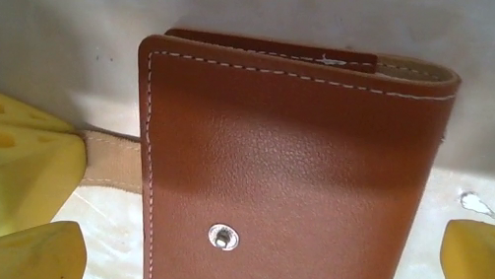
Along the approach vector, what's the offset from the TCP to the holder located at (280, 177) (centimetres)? Roughly 0.9 cm ahead of the tips.
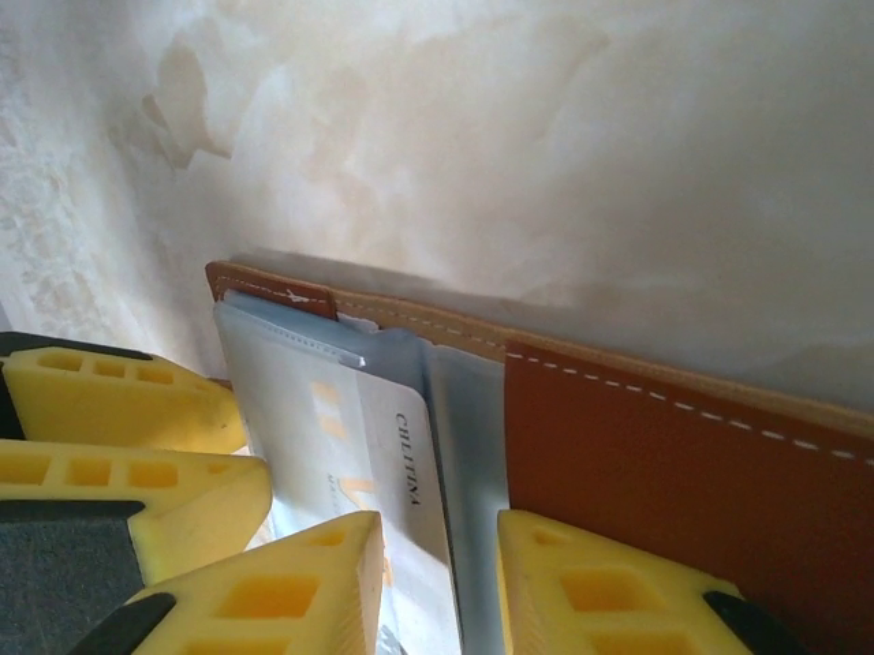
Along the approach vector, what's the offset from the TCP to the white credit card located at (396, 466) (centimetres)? Roughly 0.5 cm ahead of the tips.
